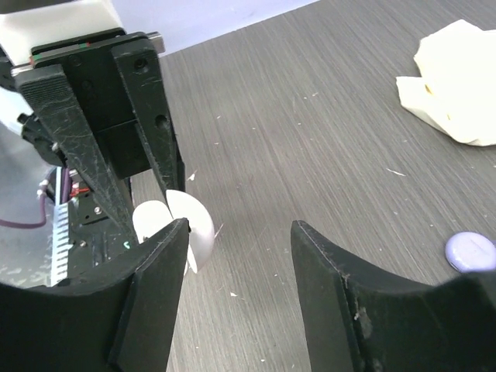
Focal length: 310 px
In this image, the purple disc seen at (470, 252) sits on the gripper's right.
